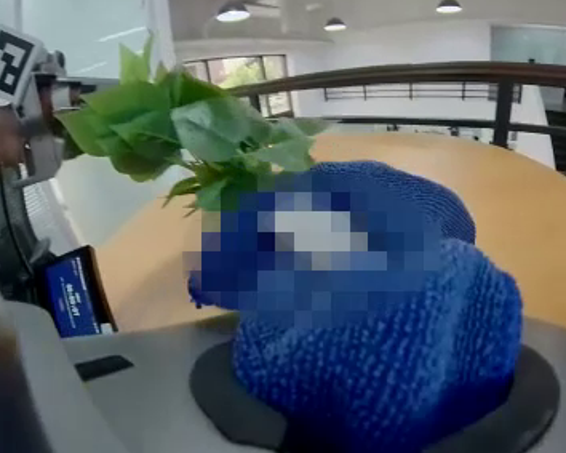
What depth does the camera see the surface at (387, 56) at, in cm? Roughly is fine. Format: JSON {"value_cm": 489}
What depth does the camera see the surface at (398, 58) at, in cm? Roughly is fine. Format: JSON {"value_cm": 472}
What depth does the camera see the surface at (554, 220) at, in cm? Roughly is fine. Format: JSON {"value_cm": 22}
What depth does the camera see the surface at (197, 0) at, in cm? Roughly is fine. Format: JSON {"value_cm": 367}
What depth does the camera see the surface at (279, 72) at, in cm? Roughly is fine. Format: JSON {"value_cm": 592}
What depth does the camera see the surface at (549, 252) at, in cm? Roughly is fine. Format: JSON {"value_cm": 20}
